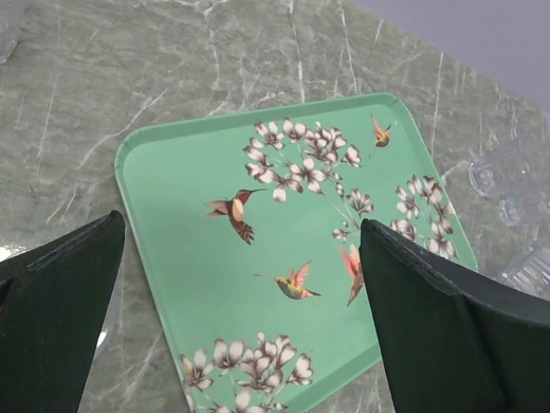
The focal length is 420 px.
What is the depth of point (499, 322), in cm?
6.3
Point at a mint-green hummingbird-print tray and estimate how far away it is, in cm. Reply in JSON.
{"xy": [256, 281], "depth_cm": 42.3}
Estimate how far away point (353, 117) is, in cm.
57.9
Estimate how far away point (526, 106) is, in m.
0.865
